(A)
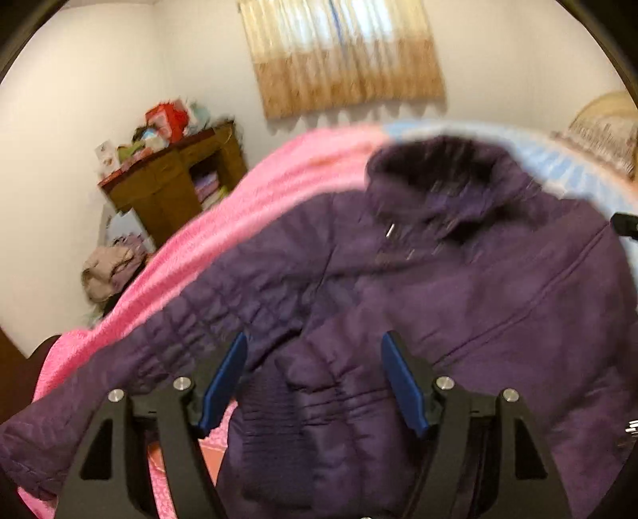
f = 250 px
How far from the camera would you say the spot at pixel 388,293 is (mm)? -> About 192 mm
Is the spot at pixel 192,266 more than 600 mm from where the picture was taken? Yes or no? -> No
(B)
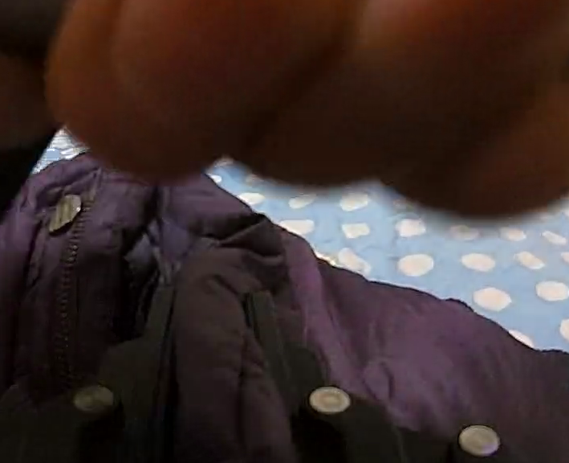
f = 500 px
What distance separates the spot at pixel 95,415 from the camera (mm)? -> About 91 mm
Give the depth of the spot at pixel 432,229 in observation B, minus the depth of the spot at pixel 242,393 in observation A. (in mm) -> 340 mm
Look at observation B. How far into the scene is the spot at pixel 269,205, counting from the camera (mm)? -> About 505 mm
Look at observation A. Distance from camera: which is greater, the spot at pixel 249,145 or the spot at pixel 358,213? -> The spot at pixel 249,145
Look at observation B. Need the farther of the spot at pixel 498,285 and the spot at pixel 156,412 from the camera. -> The spot at pixel 498,285
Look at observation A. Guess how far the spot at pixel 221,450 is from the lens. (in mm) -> About 131 mm
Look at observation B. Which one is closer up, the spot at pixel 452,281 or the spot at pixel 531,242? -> The spot at pixel 452,281
